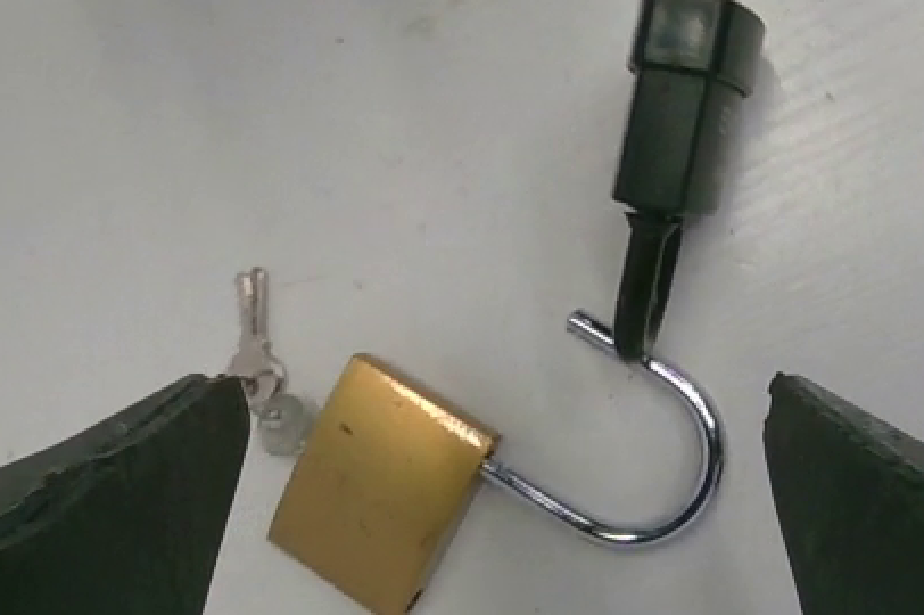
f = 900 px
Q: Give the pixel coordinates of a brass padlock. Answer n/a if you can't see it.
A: 381,488
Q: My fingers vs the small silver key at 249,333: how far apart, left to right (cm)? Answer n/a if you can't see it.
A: Left: 8.3 centimeters
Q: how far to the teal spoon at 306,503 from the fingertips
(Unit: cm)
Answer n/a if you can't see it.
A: n/a
